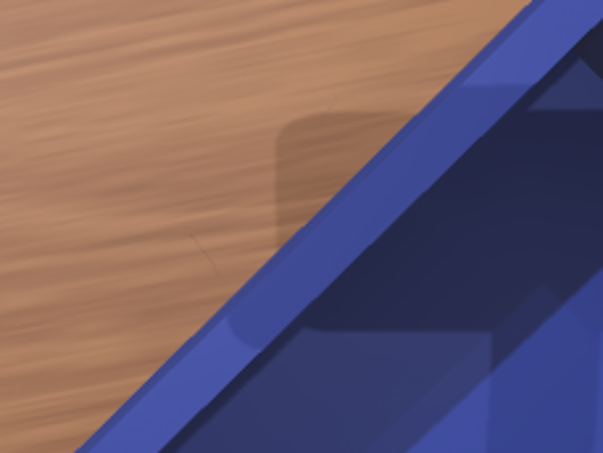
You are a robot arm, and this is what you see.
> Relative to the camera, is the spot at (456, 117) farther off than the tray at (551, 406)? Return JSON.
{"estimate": false}
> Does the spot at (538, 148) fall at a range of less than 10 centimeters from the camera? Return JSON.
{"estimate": false}
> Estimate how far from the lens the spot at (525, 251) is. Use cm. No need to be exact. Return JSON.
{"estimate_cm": 17}
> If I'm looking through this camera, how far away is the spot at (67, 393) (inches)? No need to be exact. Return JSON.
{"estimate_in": 7}
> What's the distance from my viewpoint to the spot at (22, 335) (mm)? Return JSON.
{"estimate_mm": 180}
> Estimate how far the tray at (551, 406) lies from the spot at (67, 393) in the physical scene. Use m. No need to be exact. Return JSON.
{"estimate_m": 0.10}
